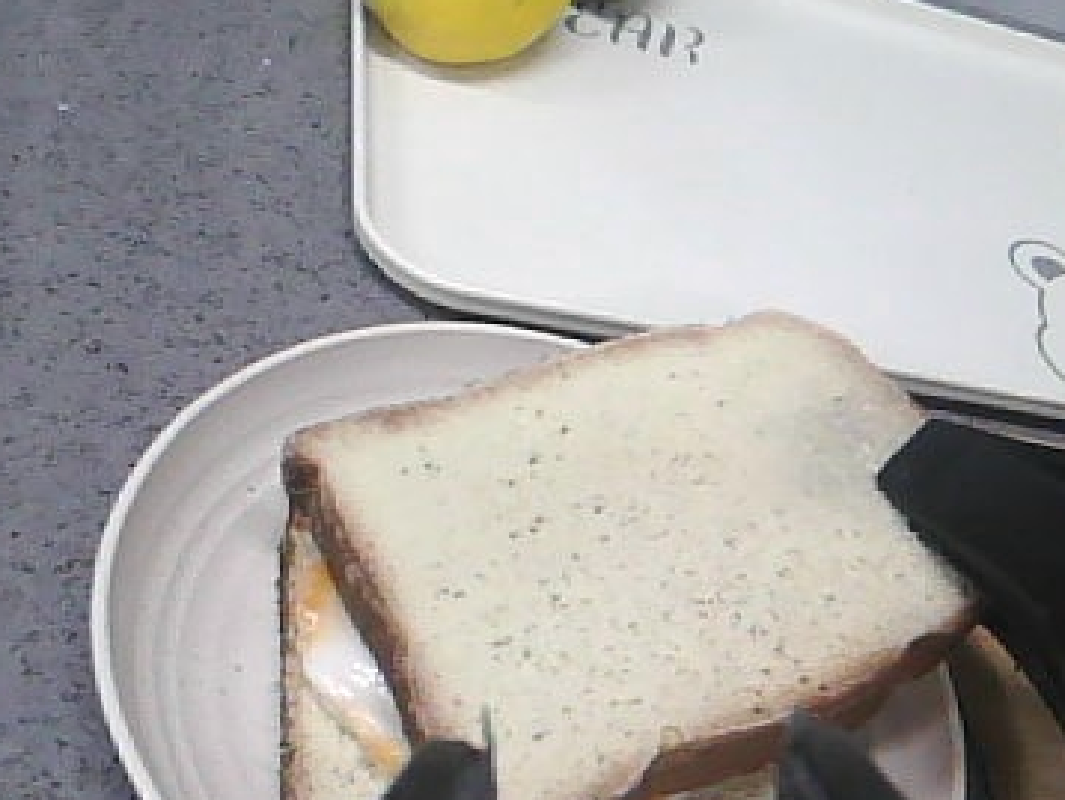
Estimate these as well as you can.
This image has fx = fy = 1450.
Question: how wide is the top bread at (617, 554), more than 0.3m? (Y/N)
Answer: N

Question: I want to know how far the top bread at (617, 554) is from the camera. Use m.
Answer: Roughly 0.303m from the viewpoint.

